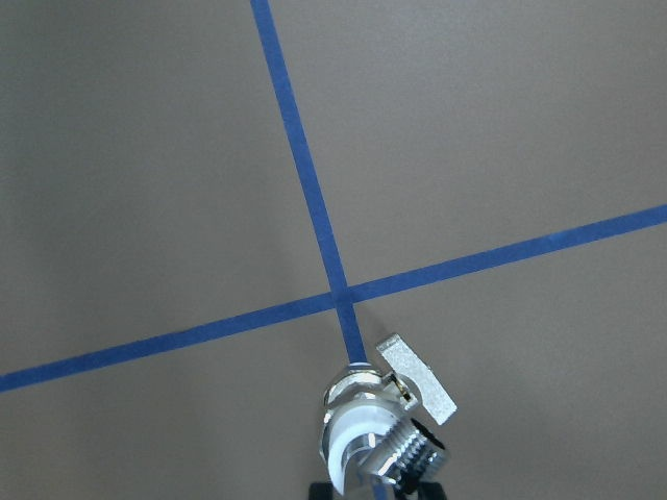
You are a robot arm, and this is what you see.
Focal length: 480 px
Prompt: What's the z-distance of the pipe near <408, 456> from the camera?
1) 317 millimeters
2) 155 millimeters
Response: 2)

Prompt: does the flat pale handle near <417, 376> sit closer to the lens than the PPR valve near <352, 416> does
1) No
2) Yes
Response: 1)

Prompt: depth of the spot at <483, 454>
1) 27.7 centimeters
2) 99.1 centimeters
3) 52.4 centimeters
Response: 1)

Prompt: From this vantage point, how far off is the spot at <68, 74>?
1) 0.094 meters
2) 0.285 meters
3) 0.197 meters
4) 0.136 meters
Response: 2)

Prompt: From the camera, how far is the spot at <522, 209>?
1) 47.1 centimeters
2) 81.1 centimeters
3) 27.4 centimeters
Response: 3)

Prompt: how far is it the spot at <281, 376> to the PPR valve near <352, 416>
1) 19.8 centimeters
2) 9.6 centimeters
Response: 2)

